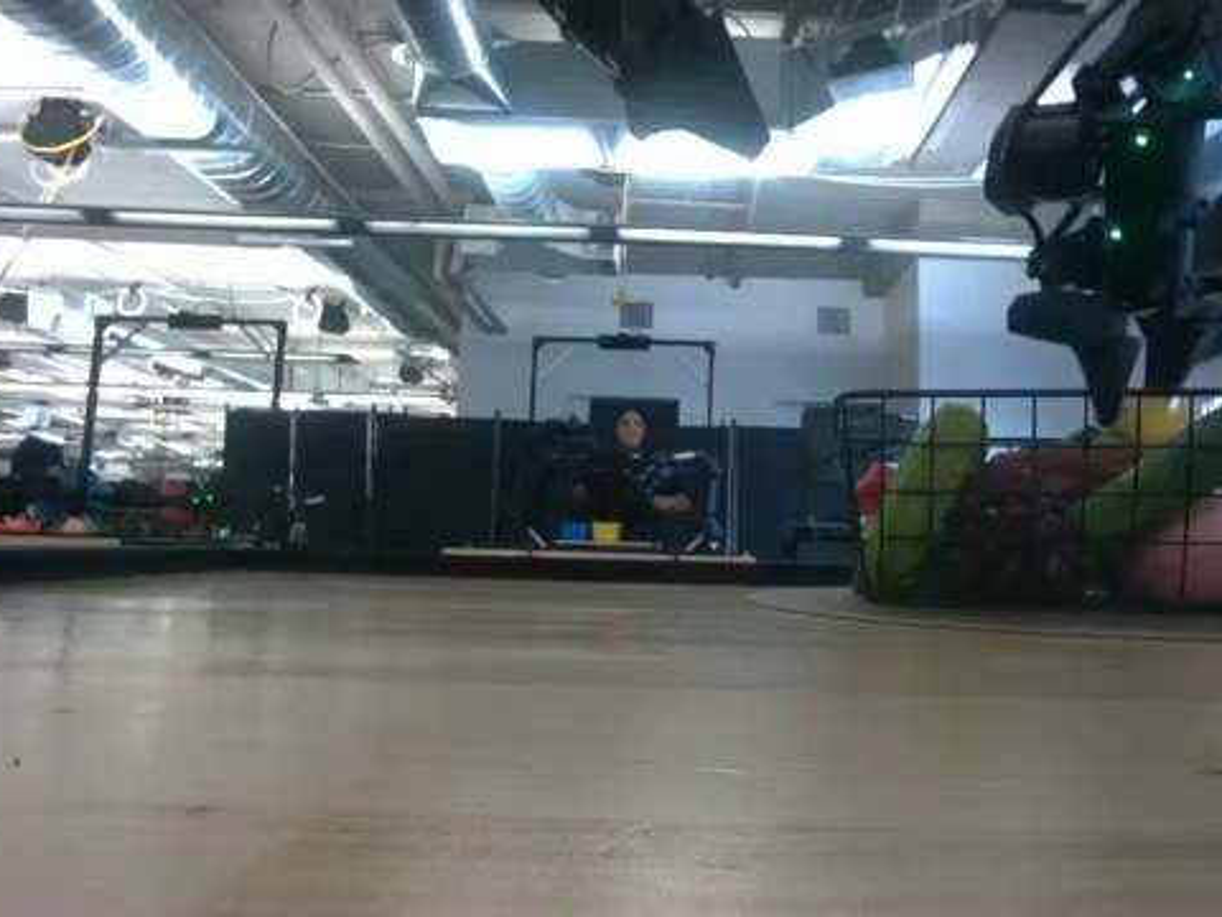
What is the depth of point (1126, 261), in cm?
55.2
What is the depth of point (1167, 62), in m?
0.516
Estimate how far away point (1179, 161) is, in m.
0.522
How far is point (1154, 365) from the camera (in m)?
0.608
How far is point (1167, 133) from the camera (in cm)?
51.7
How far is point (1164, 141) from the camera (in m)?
0.519
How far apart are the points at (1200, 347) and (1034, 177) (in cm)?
16.7
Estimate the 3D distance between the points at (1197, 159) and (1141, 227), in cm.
5.1
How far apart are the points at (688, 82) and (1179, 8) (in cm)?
30.6
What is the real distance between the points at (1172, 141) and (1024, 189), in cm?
9.6
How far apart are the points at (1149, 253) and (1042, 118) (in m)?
0.121
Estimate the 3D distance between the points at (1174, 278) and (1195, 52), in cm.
13.7
